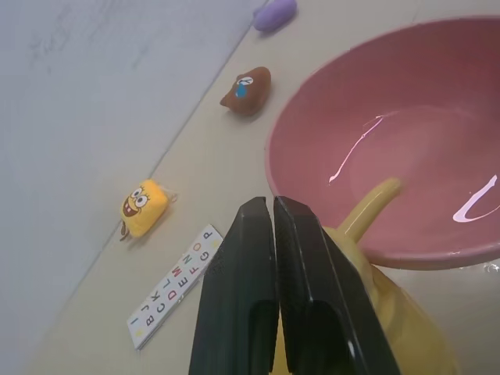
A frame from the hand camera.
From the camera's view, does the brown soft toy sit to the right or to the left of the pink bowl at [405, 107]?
left

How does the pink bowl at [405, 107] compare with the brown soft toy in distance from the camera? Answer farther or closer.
closer

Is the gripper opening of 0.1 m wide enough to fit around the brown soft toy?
yes

